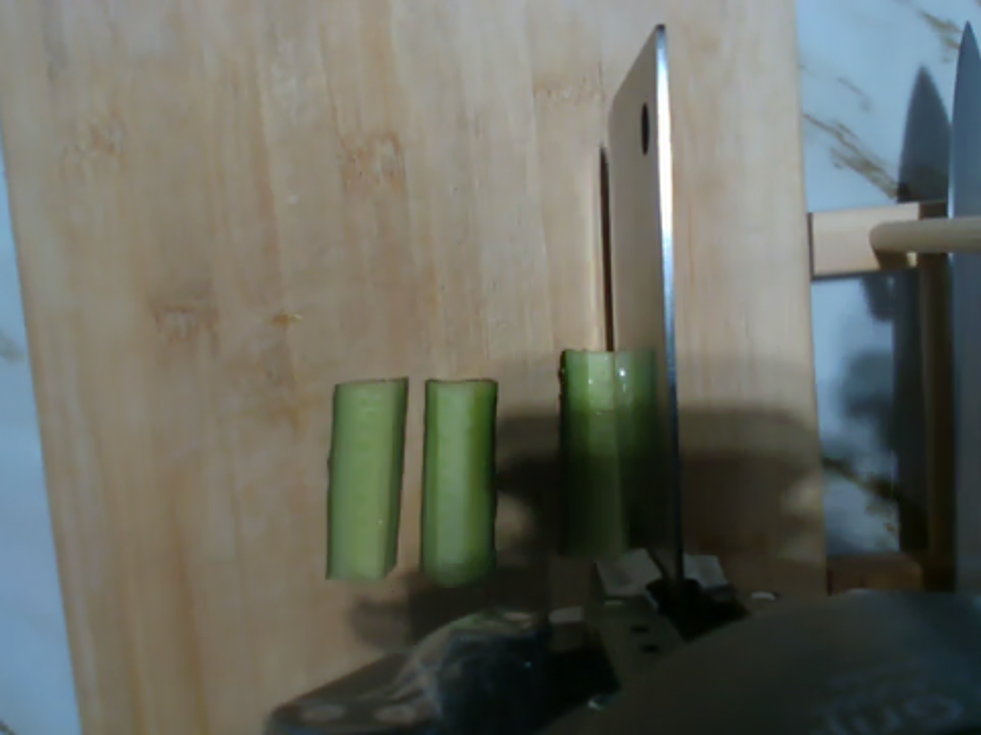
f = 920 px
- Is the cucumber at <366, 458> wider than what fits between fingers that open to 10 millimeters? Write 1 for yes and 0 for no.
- 1
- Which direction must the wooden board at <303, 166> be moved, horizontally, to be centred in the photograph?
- right
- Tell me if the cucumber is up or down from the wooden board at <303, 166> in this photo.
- down
